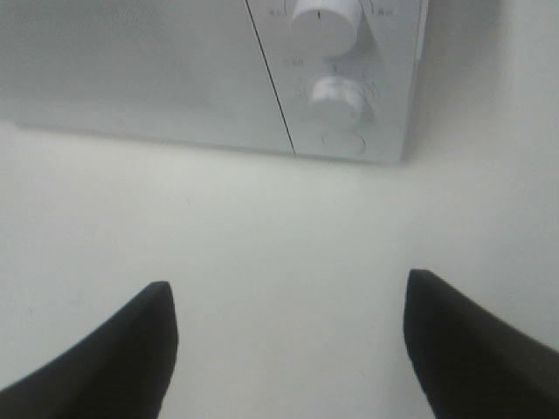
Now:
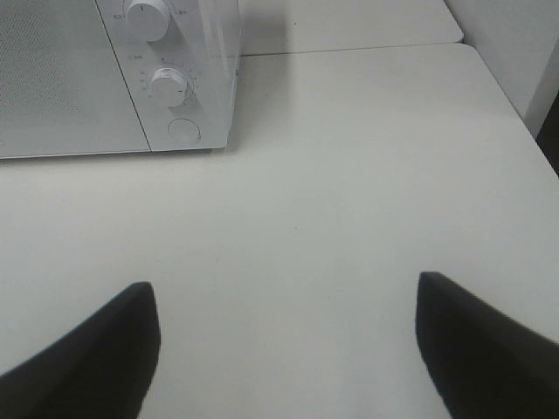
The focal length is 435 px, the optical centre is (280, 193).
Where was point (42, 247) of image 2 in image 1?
hidden
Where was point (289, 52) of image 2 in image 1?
out of view
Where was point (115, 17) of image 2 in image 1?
[272, 10]
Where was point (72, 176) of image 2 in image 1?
[200, 178]
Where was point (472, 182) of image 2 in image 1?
out of view
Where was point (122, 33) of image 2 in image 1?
[280, 32]
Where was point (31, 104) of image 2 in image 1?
[154, 93]
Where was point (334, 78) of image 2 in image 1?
out of view
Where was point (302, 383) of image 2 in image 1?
out of view
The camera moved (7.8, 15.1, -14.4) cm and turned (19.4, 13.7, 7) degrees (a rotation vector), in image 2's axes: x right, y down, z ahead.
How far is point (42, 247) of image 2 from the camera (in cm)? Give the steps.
Same point in image 1: hidden, so can't triangulate
Estimated depth ≈ 43.2 cm
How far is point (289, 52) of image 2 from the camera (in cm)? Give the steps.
Same point in image 1: out of view, so can't triangulate
Estimated depth ≈ 69.6 cm
